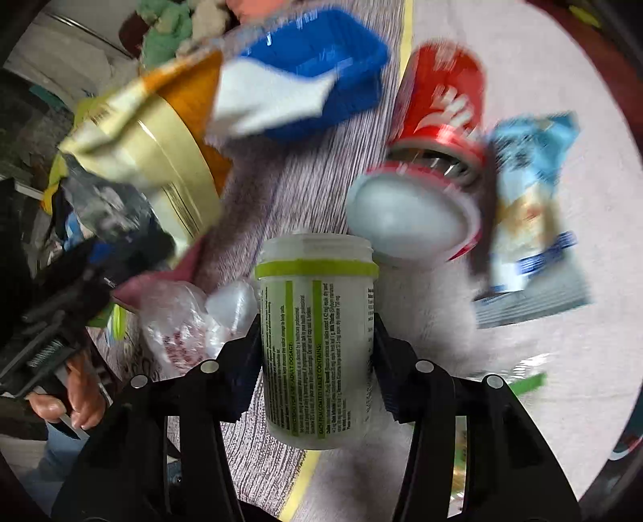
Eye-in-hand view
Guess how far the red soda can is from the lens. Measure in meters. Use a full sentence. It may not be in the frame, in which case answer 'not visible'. The red soda can is at a depth of 0.09 metres.
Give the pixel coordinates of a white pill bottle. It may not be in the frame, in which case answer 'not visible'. [316, 341]
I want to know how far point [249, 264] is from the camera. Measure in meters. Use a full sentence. Point [249, 264] appears at a camera distance of 0.18 metres.
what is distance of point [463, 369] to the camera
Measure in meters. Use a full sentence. The depth of point [463, 369] is 0.11 metres.
